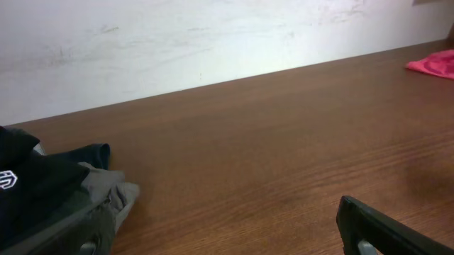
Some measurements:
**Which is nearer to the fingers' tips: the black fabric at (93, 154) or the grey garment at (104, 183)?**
The grey garment is nearer.

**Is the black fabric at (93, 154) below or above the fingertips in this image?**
The black fabric at (93, 154) appears above the fingertips in the image.

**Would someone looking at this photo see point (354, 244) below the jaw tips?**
Yes.

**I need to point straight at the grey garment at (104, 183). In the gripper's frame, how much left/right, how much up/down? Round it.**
Aligning the claw with the grey garment at (104, 183) in the gripper frame takes 16 cm left and 12 cm down.

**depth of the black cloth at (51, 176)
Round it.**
Its depth is about 23 cm.

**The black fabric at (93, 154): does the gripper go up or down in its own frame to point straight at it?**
In gripper coordinates, pointing straight at the black fabric at (93, 154) requires the gripper to move down.

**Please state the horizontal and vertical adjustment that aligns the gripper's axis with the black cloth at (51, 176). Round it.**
To line the gripper up with the black cloth at (51, 176) in its own frame, it should move 18 cm left and 7 cm down.

